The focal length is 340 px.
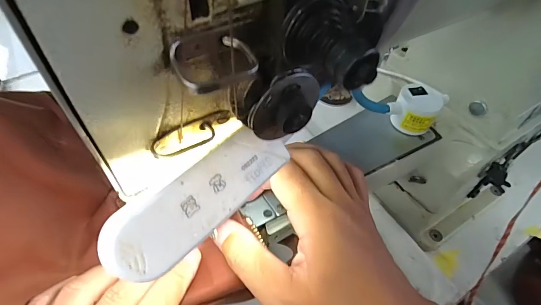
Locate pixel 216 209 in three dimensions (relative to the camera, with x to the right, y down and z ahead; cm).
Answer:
(-1.9, 2.0, 11.8)

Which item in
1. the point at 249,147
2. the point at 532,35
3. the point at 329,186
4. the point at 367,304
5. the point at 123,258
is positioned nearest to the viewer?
the point at 123,258

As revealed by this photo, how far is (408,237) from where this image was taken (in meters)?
0.386

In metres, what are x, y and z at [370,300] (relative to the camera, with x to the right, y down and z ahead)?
(0.052, 0.077, 0.176)

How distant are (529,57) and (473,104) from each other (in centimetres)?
5.7

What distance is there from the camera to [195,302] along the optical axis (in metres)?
0.202

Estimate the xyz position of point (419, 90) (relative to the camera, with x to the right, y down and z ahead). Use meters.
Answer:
(0.130, -0.054, 0.294)

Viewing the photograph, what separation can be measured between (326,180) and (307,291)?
2.79 inches

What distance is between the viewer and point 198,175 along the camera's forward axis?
11.6 centimetres

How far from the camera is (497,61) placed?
272 millimetres

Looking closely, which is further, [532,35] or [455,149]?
[455,149]

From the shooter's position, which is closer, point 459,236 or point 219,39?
point 219,39

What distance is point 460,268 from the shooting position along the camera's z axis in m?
0.388

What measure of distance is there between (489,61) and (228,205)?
267 mm

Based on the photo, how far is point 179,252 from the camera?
4.27 inches

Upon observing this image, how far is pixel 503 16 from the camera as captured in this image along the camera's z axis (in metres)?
0.255

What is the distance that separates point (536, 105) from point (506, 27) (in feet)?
0.264

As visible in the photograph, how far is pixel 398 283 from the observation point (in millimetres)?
189

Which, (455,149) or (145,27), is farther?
(455,149)

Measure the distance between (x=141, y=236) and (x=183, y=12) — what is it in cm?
6.5

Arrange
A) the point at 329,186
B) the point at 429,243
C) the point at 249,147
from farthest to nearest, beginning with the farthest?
the point at 429,243, the point at 329,186, the point at 249,147

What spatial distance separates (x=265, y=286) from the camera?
7.36 inches

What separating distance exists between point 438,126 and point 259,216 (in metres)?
0.192
